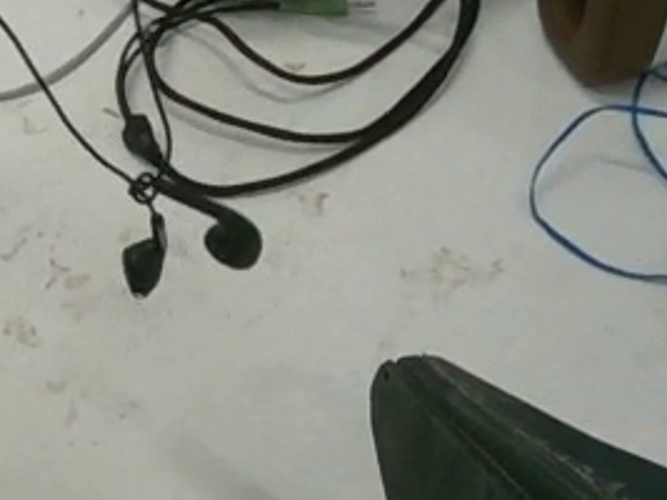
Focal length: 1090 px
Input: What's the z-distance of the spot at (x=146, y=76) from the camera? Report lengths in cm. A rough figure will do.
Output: roughly 55 cm
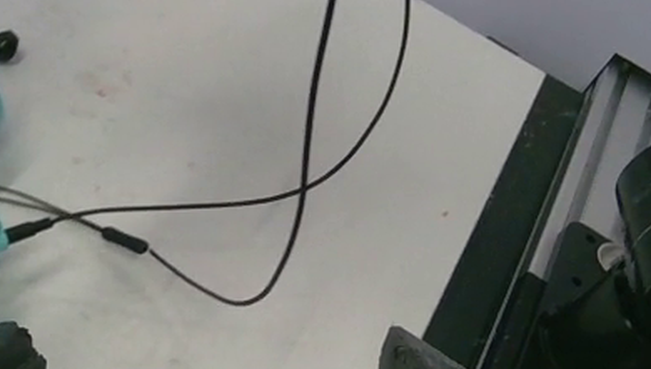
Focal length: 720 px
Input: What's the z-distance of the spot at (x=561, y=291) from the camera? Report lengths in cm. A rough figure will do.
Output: roughly 42 cm
